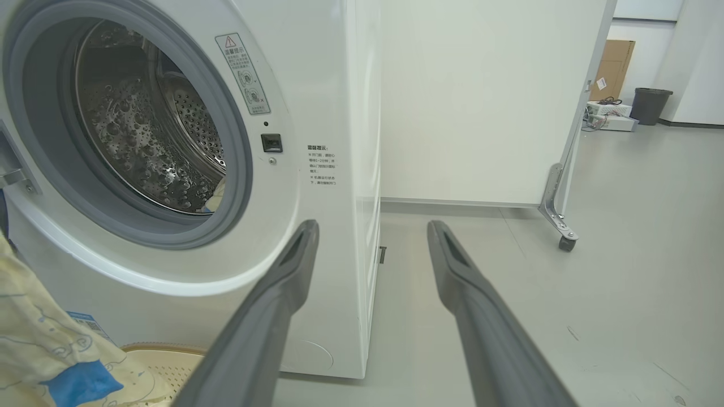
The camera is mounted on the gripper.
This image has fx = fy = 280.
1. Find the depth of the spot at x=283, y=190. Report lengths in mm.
317 millimeters
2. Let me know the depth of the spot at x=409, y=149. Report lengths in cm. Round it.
90 centimeters
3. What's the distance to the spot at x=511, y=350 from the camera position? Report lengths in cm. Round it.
6 centimeters
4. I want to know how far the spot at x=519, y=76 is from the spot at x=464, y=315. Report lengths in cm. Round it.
91 centimeters
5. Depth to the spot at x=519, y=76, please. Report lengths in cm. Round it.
77 centimeters
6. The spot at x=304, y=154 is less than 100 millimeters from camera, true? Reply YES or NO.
NO
